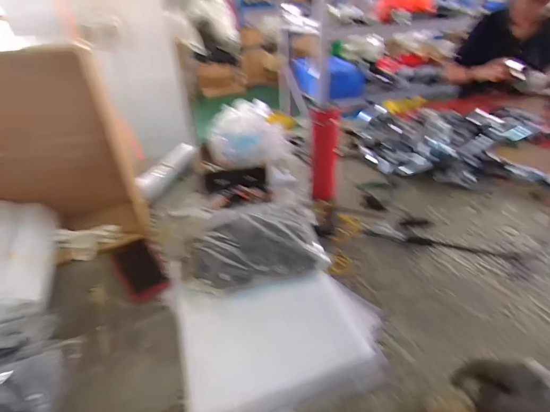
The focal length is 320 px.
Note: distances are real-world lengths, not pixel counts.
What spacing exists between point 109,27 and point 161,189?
90.8 cm

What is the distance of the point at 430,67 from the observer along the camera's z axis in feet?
8.080

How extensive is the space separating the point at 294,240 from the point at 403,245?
0.759 feet

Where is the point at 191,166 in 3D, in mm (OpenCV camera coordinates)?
(-245, -117, 940)

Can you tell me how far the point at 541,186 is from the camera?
0.803 metres

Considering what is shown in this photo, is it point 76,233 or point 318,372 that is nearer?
point 318,372

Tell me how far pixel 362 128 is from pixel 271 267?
806mm

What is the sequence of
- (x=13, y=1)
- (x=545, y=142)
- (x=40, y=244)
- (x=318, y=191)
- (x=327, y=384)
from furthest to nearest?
(x=13, y=1)
(x=545, y=142)
(x=318, y=191)
(x=40, y=244)
(x=327, y=384)

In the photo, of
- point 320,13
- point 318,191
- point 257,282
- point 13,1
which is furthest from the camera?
point 320,13

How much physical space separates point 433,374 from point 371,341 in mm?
89

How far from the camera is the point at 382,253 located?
62.7 centimetres

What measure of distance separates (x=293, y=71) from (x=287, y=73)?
5.0cm

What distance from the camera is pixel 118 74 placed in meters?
1.407

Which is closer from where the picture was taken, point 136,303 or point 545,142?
point 136,303

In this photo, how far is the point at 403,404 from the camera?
1.325ft

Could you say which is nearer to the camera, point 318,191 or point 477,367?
point 477,367

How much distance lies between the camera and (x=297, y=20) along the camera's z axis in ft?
7.677

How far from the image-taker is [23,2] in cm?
123.0

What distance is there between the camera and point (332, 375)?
1.437 feet

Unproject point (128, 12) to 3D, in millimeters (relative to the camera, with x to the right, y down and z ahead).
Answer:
(-624, -823, 1354)

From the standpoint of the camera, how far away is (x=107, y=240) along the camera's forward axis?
2.276 ft

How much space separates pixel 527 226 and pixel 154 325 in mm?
781

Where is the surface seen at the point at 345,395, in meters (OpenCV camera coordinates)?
(0.092, 0.248, 0.416)
